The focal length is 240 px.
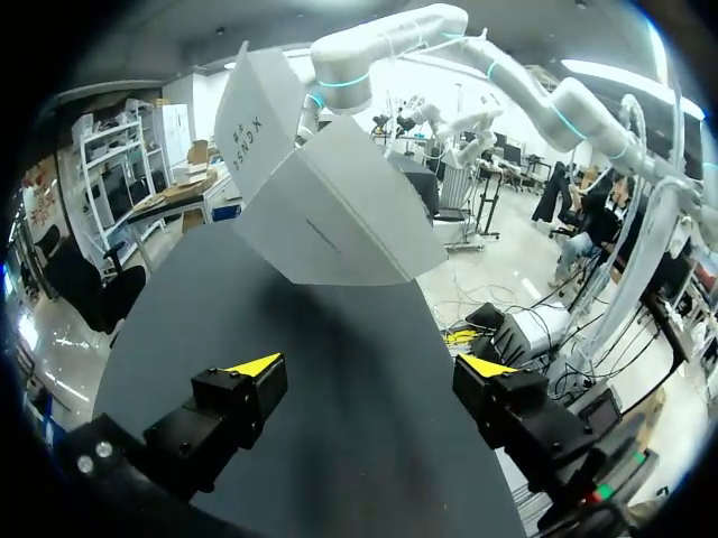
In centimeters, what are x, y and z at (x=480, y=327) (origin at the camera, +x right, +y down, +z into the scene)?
(63.1, 28.7, 121.7)

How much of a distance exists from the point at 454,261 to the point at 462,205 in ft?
1.70

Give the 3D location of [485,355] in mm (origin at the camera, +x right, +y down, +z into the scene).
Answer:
(576, 392, 1032)

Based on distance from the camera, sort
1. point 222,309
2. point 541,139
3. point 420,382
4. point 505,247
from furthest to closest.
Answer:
point 541,139 > point 505,247 > point 222,309 > point 420,382

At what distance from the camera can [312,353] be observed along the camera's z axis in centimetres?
33.3

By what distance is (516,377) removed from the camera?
0.07 m

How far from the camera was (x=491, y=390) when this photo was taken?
0.236 ft

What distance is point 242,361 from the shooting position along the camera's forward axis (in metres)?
0.31

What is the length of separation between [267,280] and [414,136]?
3.76 m

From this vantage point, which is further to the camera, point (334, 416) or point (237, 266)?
point (237, 266)

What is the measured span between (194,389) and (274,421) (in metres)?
0.24

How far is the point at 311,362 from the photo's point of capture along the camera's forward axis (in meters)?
0.32

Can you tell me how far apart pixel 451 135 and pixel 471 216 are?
2.669 ft

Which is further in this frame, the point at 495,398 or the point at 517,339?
the point at 517,339

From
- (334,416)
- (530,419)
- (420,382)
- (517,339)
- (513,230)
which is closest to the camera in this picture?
(530,419)

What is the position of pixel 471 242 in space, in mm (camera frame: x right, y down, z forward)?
(868, -296, 1865)

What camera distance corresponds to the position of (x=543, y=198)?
2271mm

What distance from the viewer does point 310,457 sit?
212 millimetres

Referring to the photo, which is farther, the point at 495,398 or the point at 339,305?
the point at 339,305

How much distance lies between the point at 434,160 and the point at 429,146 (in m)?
1.52

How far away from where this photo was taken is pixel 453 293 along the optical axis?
1541 millimetres

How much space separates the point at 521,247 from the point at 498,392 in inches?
100.77

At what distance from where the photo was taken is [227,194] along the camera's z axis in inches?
114.46
